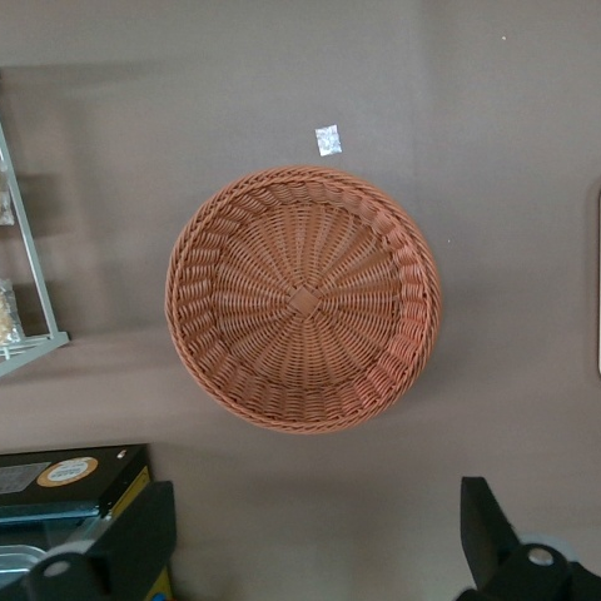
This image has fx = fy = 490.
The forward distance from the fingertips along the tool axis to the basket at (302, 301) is 16 inches.
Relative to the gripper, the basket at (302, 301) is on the left.
